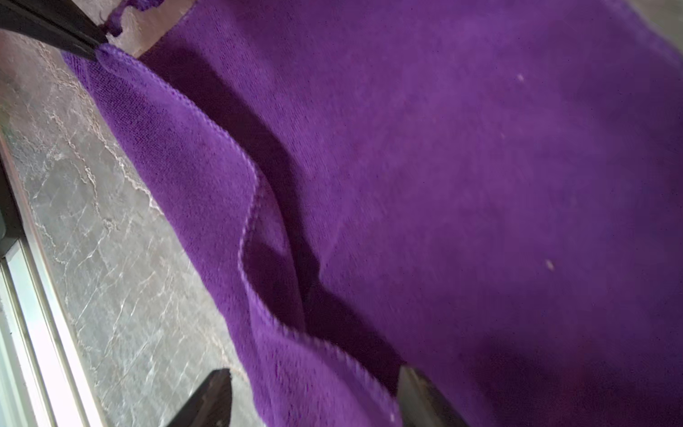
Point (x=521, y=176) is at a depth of 0.124 m.
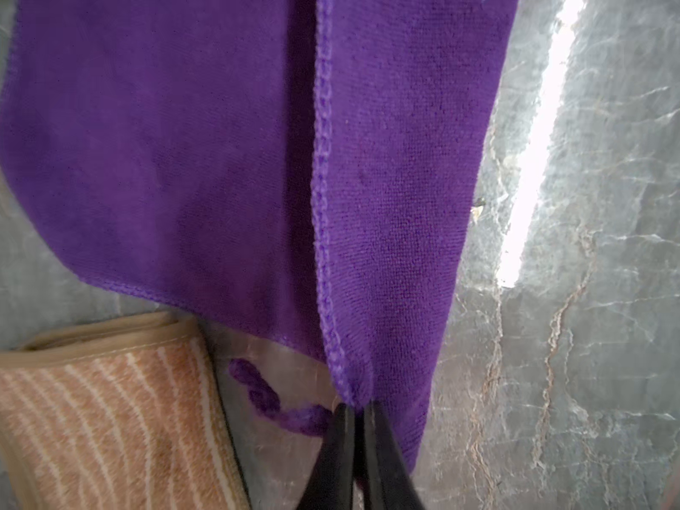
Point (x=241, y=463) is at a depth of 0.168 m.
